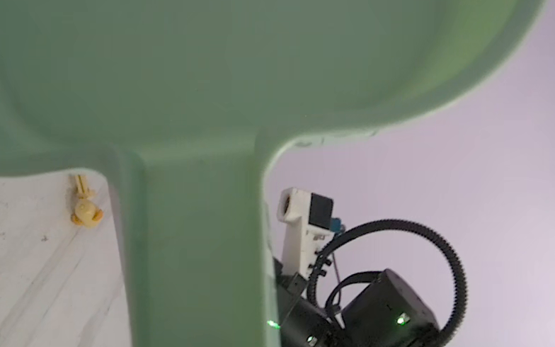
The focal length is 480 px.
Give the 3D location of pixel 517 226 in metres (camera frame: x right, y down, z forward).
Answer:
(0.355, 0.073, 0.775)

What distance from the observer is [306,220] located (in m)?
0.471

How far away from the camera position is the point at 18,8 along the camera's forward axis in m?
0.120

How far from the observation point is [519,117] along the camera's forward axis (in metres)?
0.762

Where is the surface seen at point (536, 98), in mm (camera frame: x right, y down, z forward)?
(375, -106, 756)

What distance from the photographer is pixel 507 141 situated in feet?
2.514

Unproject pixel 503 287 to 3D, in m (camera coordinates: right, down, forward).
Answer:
(0.338, 0.162, 0.785)

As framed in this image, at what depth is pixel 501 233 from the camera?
0.778m

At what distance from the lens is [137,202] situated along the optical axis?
77mm

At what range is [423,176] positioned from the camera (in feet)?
2.584

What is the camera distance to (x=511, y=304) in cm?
78.5

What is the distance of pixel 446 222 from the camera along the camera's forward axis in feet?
2.585
